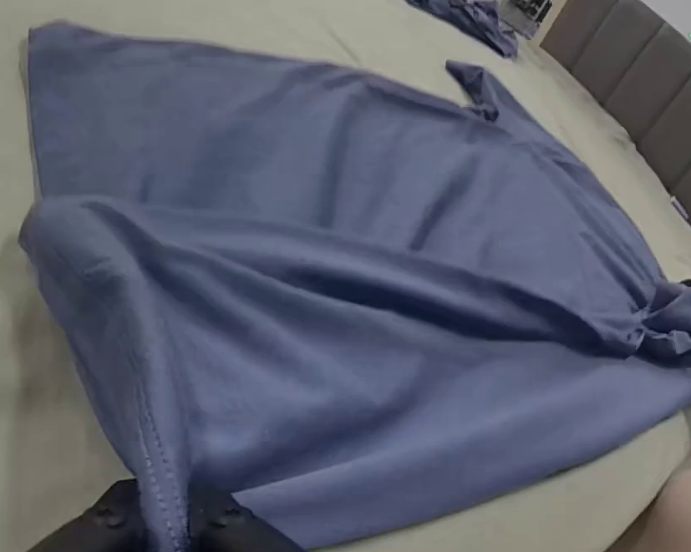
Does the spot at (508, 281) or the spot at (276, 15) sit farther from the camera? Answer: spot at (276, 15)
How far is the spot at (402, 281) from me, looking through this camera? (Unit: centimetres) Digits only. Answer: 22.7
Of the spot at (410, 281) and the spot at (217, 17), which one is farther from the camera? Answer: spot at (217, 17)
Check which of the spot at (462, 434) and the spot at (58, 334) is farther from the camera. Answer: spot at (462, 434)
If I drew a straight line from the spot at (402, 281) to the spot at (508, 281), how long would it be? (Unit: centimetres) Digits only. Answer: 8.2
